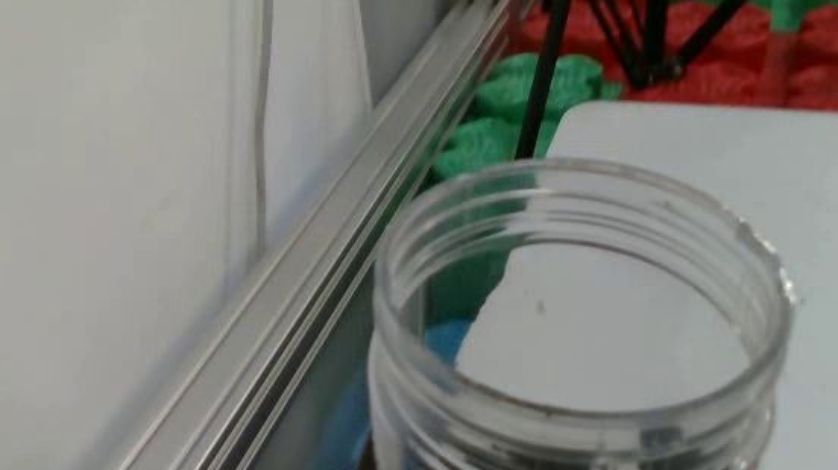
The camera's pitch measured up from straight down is 57 degrees.
